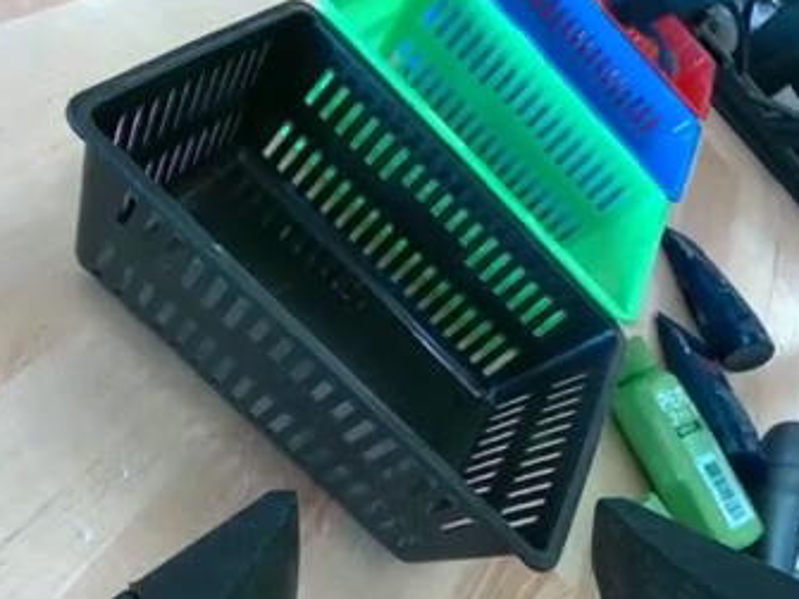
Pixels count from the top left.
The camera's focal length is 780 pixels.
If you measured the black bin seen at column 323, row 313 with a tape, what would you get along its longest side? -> 16.0 centimeters
